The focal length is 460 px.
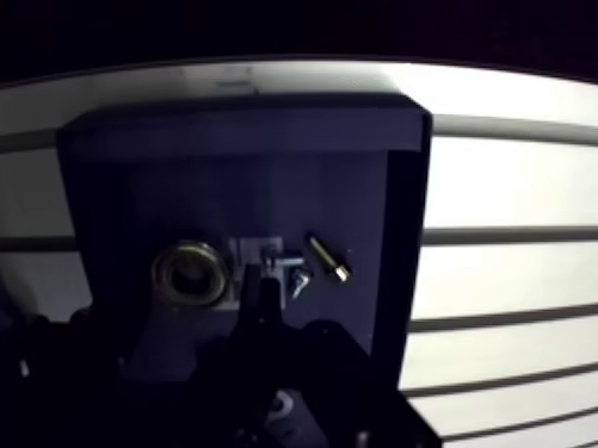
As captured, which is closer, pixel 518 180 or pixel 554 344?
pixel 518 180

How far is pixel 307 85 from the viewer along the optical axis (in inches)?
6.47

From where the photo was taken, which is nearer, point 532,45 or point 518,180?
point 532,45

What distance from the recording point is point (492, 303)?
0.213 metres

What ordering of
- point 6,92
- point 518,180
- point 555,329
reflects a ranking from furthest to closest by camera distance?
point 555,329, point 518,180, point 6,92

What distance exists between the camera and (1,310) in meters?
0.194

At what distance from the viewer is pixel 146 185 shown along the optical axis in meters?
0.172

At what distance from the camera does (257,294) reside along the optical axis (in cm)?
15.1

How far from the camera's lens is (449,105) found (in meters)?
0.170

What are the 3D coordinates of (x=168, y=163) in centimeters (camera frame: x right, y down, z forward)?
(-4.9, -2.3, 16.9)

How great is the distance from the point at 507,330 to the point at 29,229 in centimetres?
24.6

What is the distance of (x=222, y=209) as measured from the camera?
0.178 meters

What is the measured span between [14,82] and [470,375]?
0.271m

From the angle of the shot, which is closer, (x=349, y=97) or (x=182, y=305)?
(x=349, y=97)

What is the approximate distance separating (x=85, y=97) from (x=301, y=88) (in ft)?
0.277

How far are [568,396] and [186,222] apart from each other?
0.268m

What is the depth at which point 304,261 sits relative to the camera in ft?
0.616

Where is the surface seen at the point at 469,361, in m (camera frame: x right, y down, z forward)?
(0.094, 0.075, 0.231)

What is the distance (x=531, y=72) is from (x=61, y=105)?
192 millimetres

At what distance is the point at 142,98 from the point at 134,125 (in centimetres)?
3.1

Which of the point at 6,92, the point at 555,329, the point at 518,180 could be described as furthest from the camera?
the point at 555,329

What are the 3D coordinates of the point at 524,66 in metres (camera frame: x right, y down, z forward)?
(0.094, -0.066, 0.165)

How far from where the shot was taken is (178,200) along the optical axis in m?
0.176
